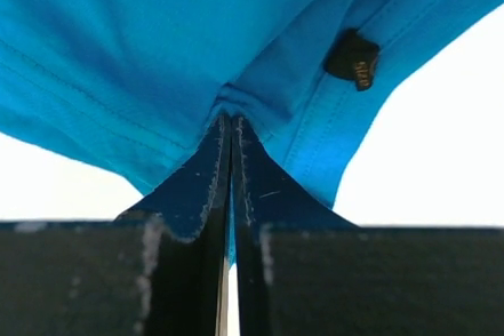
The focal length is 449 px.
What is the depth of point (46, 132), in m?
0.176
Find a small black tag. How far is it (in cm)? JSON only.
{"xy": [353, 58], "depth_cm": 12.8}
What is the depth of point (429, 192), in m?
0.165
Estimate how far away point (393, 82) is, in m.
0.134
